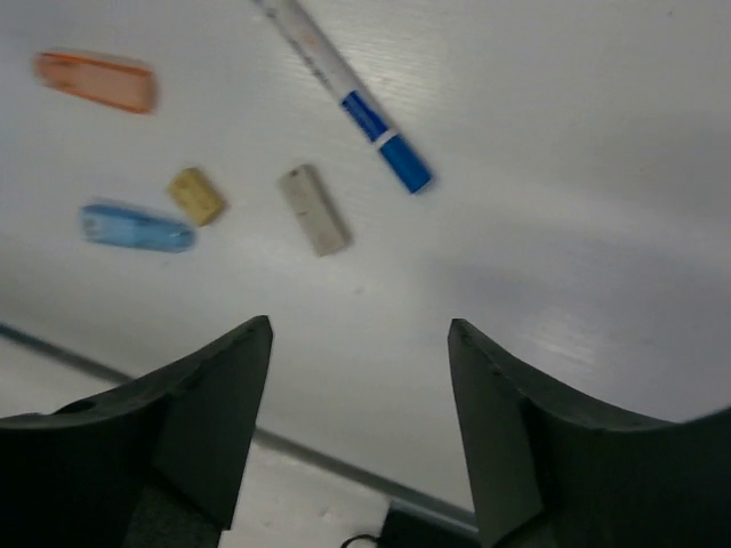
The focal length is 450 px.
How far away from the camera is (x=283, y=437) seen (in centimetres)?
33.9

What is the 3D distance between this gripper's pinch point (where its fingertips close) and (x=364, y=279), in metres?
0.13

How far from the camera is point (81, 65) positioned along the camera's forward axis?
276 millimetres

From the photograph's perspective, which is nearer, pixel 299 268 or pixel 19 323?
pixel 299 268

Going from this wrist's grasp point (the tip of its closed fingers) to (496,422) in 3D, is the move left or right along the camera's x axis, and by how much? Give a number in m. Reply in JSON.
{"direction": "right", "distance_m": 0.031}

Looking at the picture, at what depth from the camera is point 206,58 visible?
0.865ft

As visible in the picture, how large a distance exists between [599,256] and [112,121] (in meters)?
0.31

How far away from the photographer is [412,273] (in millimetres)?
270

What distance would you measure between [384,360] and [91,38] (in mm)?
276

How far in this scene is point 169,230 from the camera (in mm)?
299

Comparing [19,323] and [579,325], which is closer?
[579,325]

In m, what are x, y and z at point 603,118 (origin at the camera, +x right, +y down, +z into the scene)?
(0.112, -0.075, 0.219)

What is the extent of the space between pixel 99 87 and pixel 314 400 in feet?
0.81

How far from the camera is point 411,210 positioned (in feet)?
0.85

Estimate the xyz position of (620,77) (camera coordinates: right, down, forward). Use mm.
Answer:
(117, -92, 212)

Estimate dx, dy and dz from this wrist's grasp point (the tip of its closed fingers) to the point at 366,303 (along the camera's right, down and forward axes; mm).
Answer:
(0, 1, 135)

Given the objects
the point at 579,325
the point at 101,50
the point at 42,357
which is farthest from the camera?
the point at 42,357

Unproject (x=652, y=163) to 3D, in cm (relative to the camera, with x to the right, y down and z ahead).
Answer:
(13.7, -5.3, 21.9)

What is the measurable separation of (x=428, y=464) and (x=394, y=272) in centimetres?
14.1

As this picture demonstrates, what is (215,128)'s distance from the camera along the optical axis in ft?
0.90

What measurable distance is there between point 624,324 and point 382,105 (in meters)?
0.18

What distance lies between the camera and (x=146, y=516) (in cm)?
7.3

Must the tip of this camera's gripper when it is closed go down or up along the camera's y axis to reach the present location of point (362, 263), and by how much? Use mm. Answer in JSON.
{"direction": "up", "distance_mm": 24}

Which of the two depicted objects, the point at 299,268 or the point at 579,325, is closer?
the point at 579,325

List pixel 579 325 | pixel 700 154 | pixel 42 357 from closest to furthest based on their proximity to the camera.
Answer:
pixel 700 154 → pixel 579 325 → pixel 42 357

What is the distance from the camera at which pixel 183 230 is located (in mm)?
300

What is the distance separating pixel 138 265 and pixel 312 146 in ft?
0.54
